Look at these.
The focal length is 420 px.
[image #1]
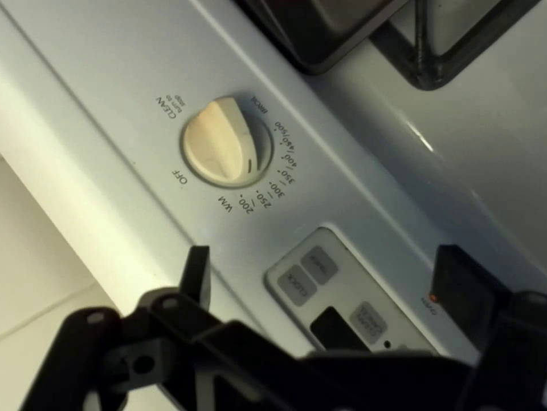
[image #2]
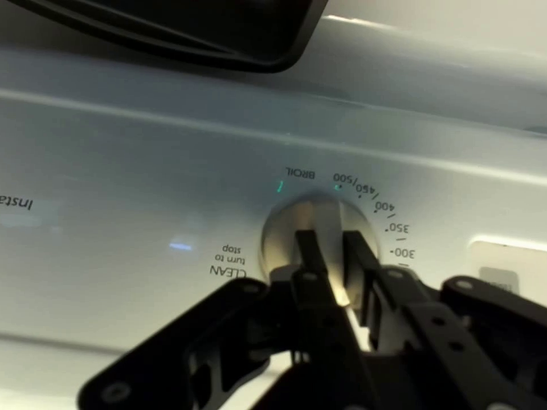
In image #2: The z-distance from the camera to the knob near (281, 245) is 18 cm.
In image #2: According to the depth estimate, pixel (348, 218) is 19 cm from the camera.
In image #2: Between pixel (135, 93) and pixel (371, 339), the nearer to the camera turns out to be pixel (371, 339).
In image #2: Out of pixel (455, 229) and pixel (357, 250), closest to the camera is pixel (357, 250).
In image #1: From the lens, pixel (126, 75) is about 23 cm away.
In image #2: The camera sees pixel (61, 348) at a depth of 16 cm.
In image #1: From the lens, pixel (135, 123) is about 23 cm away.
